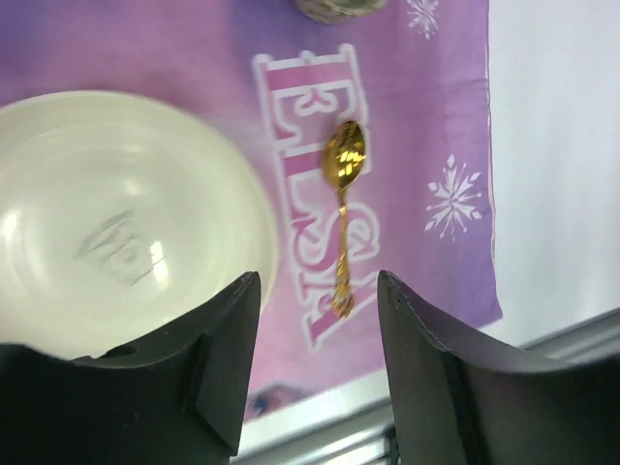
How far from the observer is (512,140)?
0.34 meters

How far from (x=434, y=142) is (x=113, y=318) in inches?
10.91

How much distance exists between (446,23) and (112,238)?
0.952 feet

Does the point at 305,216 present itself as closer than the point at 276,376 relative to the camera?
Yes

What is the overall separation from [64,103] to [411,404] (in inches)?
8.73

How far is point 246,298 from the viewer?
0.405 ft

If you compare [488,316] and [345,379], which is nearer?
[345,379]

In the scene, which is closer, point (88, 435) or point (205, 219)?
point (88, 435)

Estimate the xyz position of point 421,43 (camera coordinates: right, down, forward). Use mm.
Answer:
(82, -145, 287)

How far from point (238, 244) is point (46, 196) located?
121mm

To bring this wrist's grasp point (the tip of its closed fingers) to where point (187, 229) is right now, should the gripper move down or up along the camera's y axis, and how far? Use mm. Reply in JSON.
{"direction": "up", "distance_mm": 22}

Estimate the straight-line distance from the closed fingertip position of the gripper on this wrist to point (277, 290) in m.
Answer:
0.16

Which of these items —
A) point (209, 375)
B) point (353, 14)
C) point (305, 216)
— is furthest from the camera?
point (305, 216)

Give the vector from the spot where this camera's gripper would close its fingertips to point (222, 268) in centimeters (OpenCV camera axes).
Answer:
(-6.8, 0.7, 12.6)

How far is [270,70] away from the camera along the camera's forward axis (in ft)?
0.84

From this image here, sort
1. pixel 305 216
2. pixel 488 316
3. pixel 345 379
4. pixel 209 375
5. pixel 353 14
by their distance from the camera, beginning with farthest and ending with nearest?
pixel 488 316 > pixel 345 379 > pixel 305 216 > pixel 353 14 > pixel 209 375

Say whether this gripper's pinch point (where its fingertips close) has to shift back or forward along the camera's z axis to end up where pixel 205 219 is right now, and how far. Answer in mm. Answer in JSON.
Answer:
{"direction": "forward", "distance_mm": 112}

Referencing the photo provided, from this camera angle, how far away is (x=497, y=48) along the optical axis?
0.31 m

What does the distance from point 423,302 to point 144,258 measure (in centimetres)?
20.7

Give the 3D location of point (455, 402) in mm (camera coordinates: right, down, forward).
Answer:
(24, 29, 64)

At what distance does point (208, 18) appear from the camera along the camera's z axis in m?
0.23

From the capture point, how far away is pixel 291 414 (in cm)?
33.6

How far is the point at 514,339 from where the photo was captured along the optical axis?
418mm

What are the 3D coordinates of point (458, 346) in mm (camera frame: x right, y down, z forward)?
(29, 23, 77)

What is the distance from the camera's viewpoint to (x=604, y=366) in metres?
0.04

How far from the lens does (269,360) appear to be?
0.31 meters

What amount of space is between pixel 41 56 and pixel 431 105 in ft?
0.87
